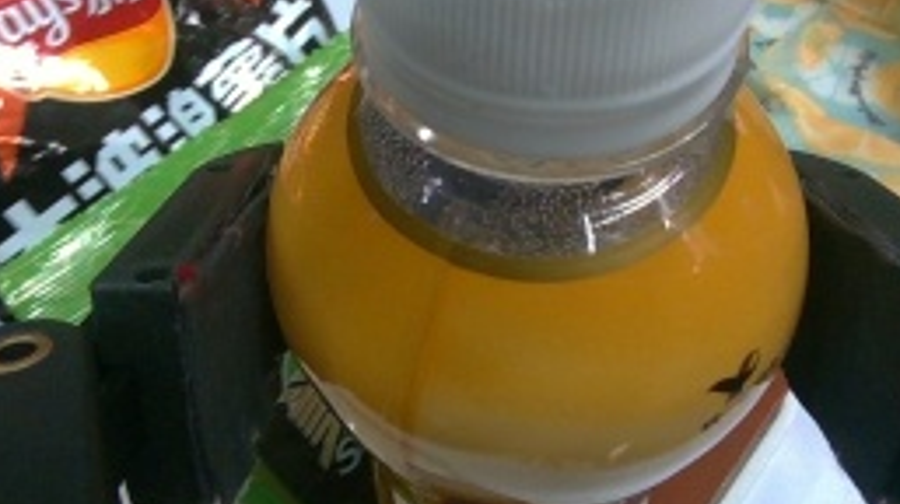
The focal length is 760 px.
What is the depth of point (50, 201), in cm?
18.0
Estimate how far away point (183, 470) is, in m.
0.073
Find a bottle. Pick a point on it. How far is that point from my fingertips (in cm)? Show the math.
Where the fingertips would meet: pixel (521, 219), depth ≈ 11.2 cm
Bottle: pixel (537, 229), depth ≈ 6.8 cm
Ahead = object depth - fingertip depth = 6.8 - 11.2 = -4.4 cm
Right of the fingertips ≈ -0.3 cm
Down from the fingertips ≈ -0.2 cm
Straight-line distance = √(ahead² + right² + down²) = √((-4.4)² + (-0.3)² + (-0.2)²) = 4.4 cm
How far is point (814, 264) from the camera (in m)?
0.087
